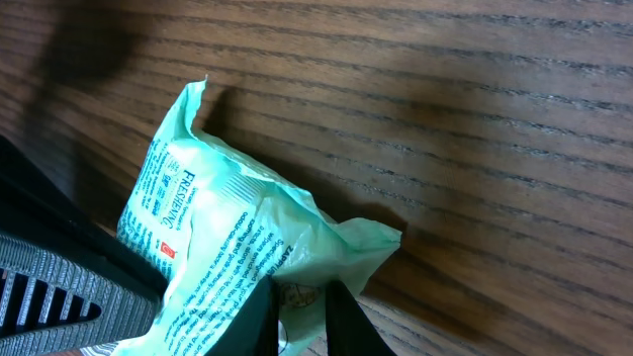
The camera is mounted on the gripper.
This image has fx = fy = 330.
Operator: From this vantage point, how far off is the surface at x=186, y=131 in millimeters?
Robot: 96 mm
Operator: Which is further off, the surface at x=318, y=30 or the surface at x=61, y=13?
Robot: the surface at x=61, y=13
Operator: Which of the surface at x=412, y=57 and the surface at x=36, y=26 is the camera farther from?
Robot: the surface at x=36, y=26
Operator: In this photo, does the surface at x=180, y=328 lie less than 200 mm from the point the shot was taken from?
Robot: yes
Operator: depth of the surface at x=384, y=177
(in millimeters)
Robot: 98 mm
